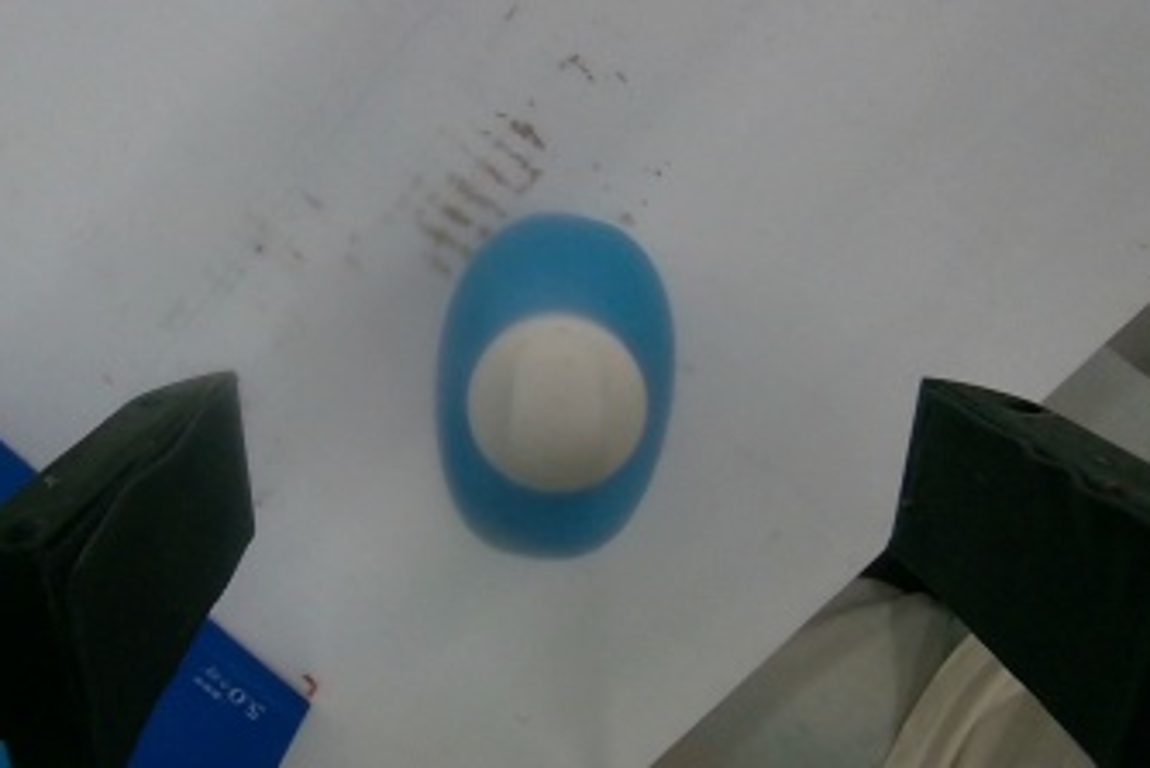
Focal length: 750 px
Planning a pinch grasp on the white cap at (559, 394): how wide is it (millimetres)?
That'd be about 31 millimetres.
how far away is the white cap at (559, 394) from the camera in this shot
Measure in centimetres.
I'd say 12.9 centimetres.
